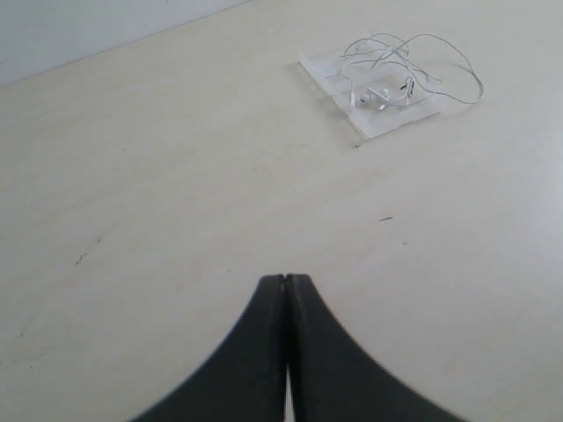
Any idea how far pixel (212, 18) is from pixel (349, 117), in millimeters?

around 325 mm

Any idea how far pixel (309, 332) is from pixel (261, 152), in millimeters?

around 432 mm

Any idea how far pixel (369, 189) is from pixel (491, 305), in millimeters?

around 158 mm

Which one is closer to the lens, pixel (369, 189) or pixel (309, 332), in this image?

pixel (309, 332)

